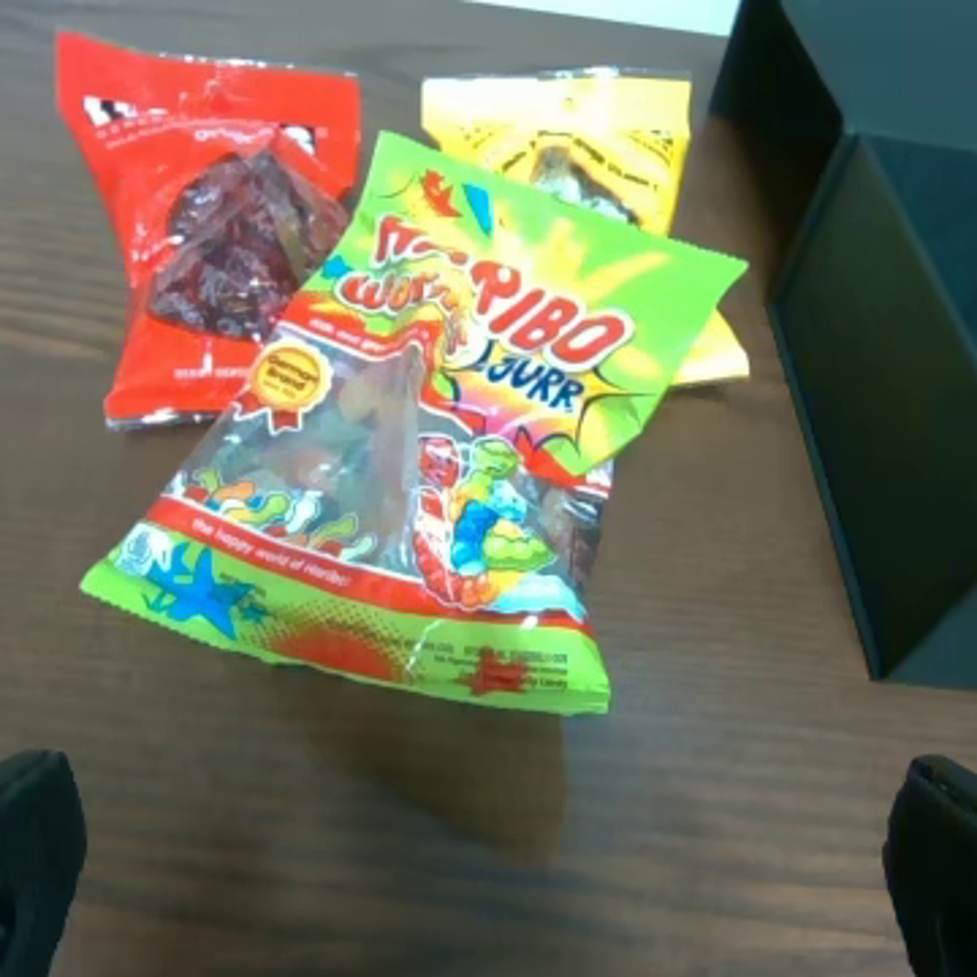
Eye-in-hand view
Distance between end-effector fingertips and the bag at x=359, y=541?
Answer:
approximately 14.5cm
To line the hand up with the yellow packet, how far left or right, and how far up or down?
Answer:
5.5cm right; 4.0cm up
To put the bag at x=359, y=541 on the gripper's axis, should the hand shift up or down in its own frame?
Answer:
down
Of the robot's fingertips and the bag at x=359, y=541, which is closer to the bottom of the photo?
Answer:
the robot's fingertips
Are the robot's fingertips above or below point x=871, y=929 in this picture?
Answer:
above
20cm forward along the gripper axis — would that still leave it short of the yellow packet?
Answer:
yes
